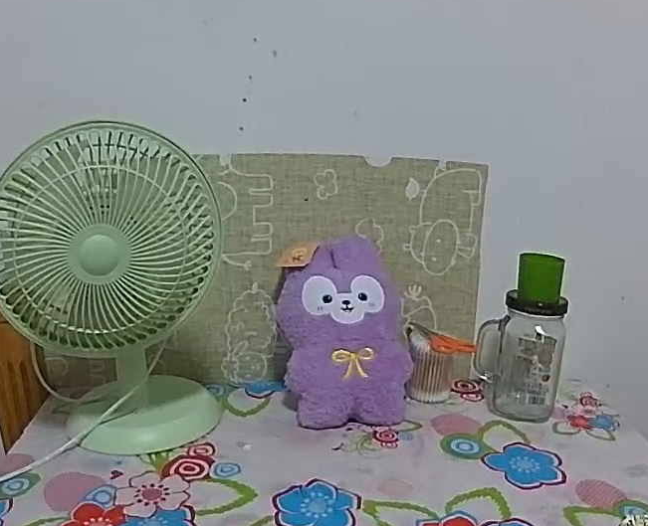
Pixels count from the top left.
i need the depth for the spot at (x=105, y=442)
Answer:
57.7cm.
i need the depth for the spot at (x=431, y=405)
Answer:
70.4cm.
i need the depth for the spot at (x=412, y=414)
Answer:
67.4cm.
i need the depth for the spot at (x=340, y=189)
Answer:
74.2cm.
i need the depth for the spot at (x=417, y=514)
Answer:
47.5cm.
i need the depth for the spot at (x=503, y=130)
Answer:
74.7cm.
